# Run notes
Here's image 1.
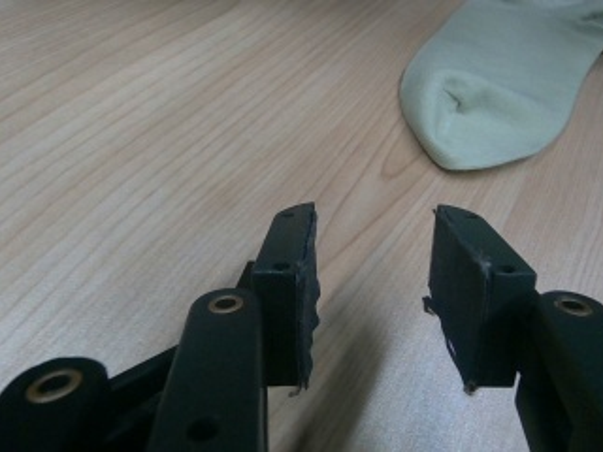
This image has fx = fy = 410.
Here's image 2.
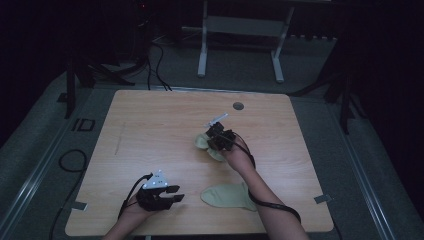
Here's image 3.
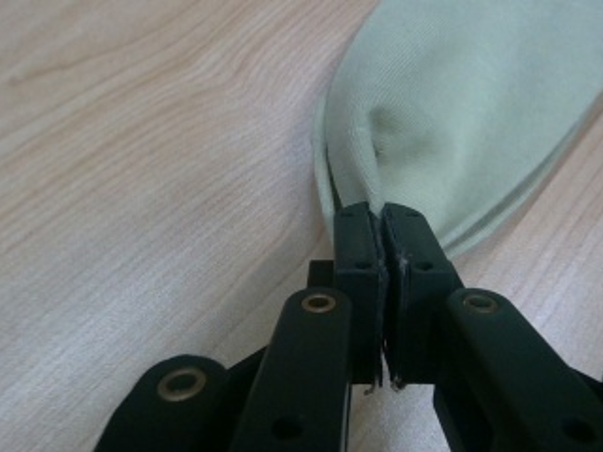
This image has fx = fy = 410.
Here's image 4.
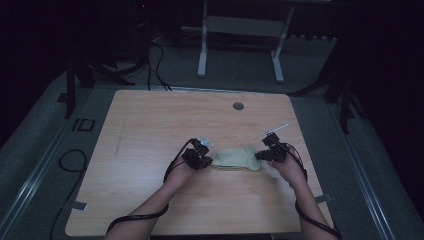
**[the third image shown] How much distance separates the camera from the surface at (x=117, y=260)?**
12.3 cm.

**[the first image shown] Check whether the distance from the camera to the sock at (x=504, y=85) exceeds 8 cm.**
Yes.

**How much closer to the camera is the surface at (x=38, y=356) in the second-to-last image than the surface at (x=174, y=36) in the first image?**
6.9 cm.

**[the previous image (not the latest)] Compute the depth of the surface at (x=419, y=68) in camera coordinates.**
12.5 cm.

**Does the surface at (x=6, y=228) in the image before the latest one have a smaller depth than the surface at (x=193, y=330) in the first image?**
No.

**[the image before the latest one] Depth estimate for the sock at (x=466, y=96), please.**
12.6 cm.

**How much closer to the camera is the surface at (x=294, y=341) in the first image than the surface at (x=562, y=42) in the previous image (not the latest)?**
6.4 cm.

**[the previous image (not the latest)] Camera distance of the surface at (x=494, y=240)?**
11.8 cm.

